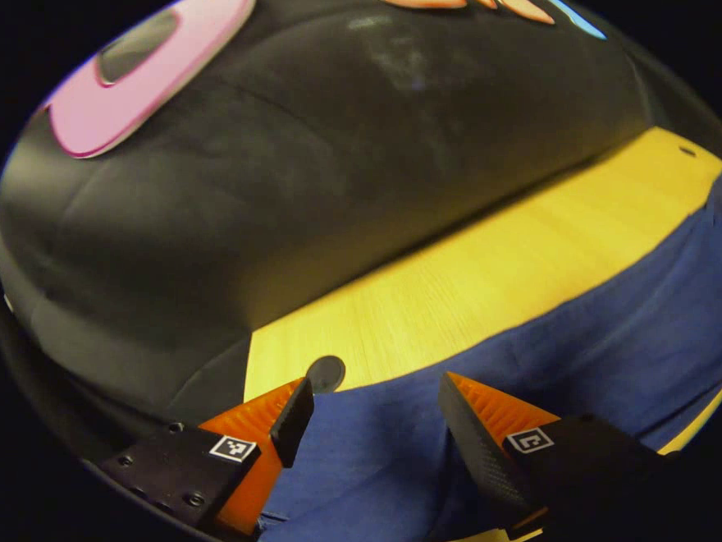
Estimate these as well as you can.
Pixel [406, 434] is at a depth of 18.6 centimetres.
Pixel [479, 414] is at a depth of 9.2 centimetres.
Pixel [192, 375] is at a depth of 41.6 centimetres.
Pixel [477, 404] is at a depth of 10.1 centimetres.
